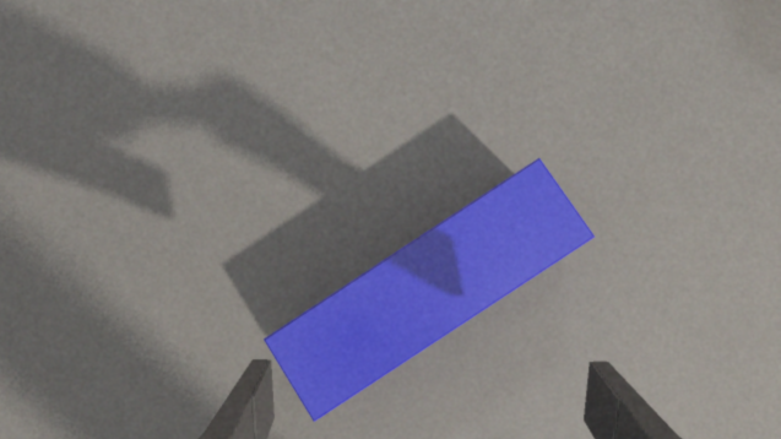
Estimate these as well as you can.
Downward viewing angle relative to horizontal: 84 deg
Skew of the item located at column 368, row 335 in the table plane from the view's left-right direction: 33 deg
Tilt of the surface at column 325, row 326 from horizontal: 0 deg
